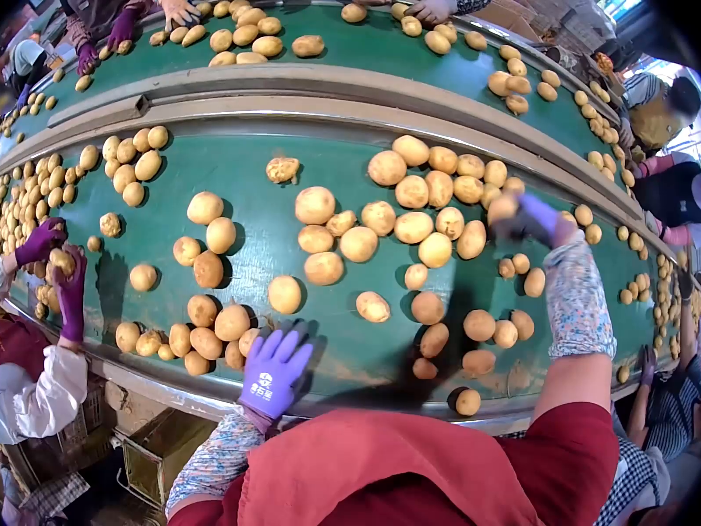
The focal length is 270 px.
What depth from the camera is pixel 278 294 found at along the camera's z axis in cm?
39.5

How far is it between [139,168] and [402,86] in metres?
0.521

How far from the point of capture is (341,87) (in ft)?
1.317

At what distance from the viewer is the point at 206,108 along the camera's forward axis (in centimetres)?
41.0

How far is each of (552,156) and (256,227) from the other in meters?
0.654

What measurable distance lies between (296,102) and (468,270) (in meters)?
0.441

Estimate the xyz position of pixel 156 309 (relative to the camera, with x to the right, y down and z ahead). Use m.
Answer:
(-0.369, 0.086, 0.412)

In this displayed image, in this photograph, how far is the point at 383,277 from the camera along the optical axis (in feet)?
1.501

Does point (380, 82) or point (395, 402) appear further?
point (395, 402)

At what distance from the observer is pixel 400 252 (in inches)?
18.21

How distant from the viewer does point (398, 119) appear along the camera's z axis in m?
0.440

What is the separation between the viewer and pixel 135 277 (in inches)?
15.00

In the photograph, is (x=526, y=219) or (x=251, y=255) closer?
(x=526, y=219)

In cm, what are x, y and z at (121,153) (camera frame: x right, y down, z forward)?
(-49.0, -24.9, 38.8)

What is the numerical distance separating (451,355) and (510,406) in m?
0.208

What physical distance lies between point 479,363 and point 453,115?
0.453 metres

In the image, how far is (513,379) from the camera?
0.458 m

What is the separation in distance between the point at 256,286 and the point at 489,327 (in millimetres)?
411

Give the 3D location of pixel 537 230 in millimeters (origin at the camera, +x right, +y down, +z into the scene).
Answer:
(275, -50, 324)

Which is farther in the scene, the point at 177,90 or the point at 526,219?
the point at 177,90

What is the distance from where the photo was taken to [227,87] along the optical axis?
0.399 m
